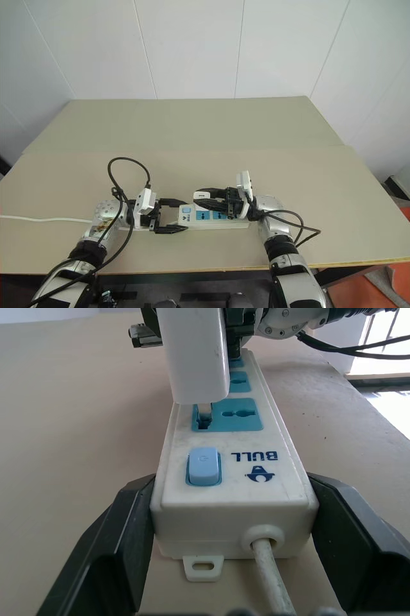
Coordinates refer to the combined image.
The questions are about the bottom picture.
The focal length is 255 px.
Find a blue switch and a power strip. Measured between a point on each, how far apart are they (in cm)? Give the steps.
Blue switch: pixel (203, 468), depth ≈ 9.1 cm
Power strip: pixel (234, 482), depth ≈ 9.0 cm
Gap in the image plane ≈ 1.2 cm
Depth gap = 9.1 - 9.0 = 0.1 cm
Total distance = sqrt(gap in the image plane^2 + depth gap^2) = sqrt(1.2^2 + 0.1^2) = 1.2 cm
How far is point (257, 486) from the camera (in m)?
0.088
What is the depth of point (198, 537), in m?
0.092
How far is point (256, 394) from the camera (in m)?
0.145
